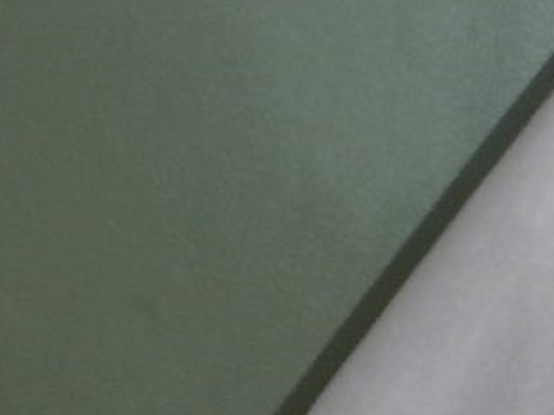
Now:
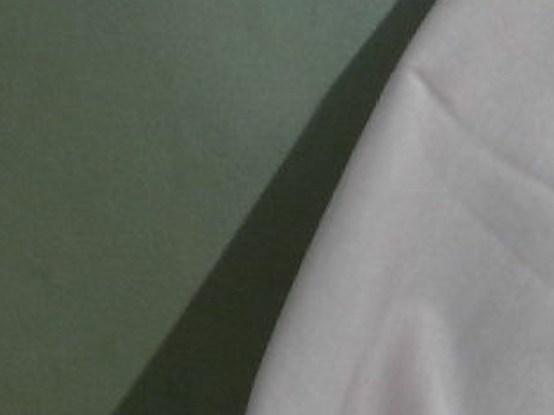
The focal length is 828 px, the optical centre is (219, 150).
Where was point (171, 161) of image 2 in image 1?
[301, 188]
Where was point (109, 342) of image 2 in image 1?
[216, 394]
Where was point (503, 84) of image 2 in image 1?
out of view
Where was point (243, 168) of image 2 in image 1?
[382, 201]
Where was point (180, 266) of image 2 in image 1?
[303, 310]
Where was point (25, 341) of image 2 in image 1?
[121, 384]
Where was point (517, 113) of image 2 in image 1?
out of view
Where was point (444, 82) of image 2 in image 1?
out of view
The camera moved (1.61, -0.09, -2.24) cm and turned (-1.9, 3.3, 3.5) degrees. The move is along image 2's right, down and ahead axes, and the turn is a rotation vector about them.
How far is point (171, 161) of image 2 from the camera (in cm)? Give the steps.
In image 1: (301, 188)
Lens distortion: small
Corrected for the turn = (301, 188) rotated by (1.9, -3.3, -3.5) degrees = (254, 157)
Shift in x = 254 - 171 = 83 px
Pixels from centre = 254 - 219 = 35 px
Depth = (focal length * move right - pixels from centre * move ahead) / shift = (828 * 1.61 - 35 * (-2.24)) / 83 = (1333.08 - (-78.4)) / 83 = 1411.48 / 83 = 17.0 cm
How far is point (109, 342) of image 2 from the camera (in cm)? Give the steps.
In image 1: (216, 394)
Lens distortion: small
Corrected for the turn = (216, 394) rotated by (1.9, -3.3, -3.5) degrees = (182, 366)
Shift in x = 182 - 109 = 73 px
Pixels from centre = 182 - 219 = -37 px
Depth = (focal length * move right - pixels from centre * move ahead) / shift = (828 * 1.61 - (-37) * (-2.24)) / 73 = (1333.08 - 82.88) / 73 = 1250.2 / 73 = 17.1 cm
